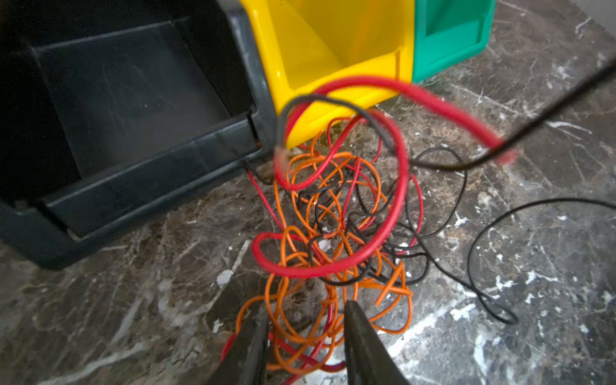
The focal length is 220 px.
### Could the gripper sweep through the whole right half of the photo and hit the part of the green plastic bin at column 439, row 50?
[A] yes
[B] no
[A] yes

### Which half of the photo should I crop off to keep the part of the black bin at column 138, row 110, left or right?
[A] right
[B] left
[A] right

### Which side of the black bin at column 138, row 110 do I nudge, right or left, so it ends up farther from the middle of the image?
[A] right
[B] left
[A] right

